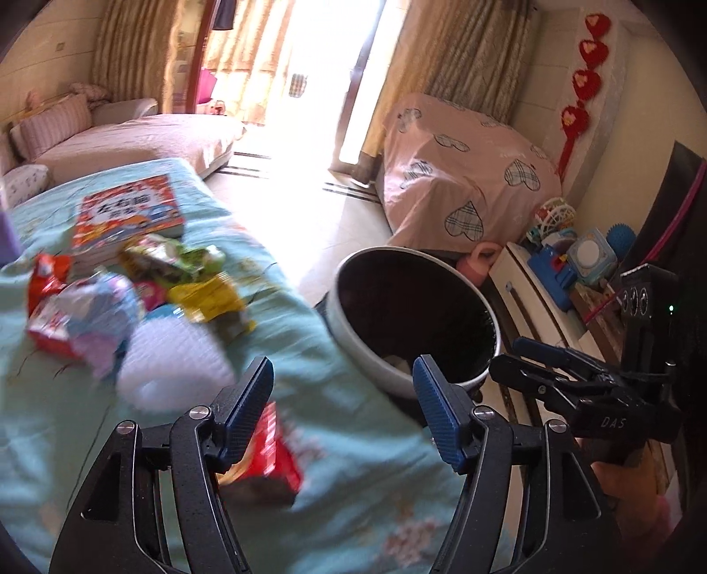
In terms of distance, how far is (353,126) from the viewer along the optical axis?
74.30 inches

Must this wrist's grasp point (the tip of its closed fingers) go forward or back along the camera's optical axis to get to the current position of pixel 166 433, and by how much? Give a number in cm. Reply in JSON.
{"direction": "back", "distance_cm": 6.4}

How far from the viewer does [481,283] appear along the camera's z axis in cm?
126.2

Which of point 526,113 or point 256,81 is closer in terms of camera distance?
point 526,113

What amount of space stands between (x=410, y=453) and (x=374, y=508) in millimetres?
50

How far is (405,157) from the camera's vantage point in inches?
53.61

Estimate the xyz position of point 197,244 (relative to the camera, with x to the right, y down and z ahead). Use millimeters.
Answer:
(-171, -55, 293)

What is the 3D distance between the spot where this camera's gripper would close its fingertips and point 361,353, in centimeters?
9.5

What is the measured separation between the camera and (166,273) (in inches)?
9.34

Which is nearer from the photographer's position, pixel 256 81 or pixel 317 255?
pixel 317 255

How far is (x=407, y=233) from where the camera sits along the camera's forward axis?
114.7 centimetres

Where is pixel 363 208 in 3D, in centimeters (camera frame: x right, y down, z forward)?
(14.8, -53.2, 170.9)

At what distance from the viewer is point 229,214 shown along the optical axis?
373 millimetres

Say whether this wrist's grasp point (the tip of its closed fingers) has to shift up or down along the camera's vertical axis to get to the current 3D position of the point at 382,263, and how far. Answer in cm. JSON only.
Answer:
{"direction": "up", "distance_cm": 7.0}

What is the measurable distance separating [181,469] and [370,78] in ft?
7.404

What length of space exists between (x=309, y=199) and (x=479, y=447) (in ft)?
5.545

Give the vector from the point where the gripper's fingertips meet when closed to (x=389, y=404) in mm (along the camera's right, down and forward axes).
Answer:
(41, 59, 79)

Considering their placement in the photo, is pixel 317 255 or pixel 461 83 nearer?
pixel 317 255

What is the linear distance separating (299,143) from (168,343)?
2.974 metres

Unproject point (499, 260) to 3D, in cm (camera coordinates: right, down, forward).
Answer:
(76.9, -14.3, 115.5)

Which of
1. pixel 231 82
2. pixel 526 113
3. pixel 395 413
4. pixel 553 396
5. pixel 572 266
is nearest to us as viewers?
pixel 553 396

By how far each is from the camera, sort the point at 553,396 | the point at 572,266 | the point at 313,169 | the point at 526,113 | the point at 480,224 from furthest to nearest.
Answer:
the point at 313,169, the point at 526,113, the point at 480,224, the point at 572,266, the point at 553,396

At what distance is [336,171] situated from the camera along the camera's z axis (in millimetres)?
2138

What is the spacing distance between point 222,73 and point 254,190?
8.104 feet

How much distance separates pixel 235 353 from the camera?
216 mm

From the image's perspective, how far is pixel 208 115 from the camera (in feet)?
4.797

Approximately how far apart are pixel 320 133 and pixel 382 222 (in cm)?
181.9
